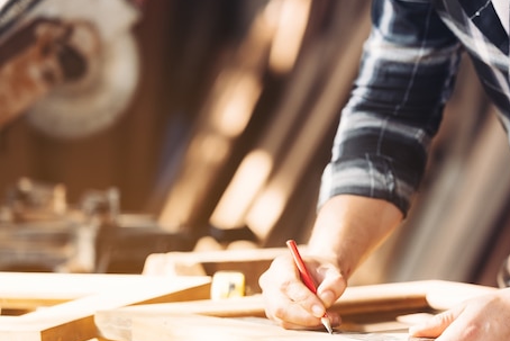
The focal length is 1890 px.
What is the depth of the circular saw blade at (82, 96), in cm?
478.4
